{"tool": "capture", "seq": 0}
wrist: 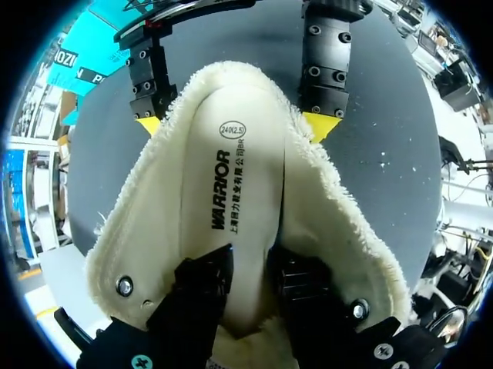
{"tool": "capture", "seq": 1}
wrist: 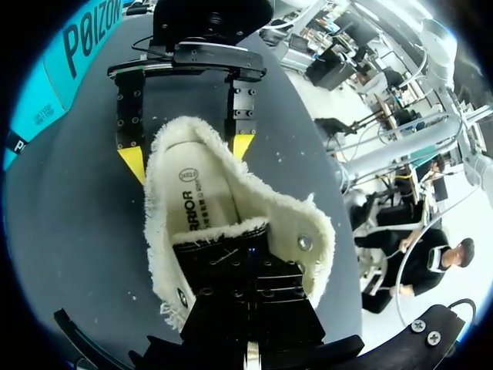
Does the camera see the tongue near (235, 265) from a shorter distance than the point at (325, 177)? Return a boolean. true
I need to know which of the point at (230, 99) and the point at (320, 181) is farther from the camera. the point at (320, 181)
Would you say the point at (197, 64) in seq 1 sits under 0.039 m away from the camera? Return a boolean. false
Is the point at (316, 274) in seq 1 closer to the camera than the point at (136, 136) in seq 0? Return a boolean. true
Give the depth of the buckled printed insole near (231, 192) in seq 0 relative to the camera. 0.096 m
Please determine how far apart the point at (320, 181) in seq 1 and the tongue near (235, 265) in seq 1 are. 0.200 m
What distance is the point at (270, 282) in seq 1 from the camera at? 0.070 m
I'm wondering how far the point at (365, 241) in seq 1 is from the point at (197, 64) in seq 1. 1.608 m
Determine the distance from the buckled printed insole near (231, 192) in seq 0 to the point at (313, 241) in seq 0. 0.055 m
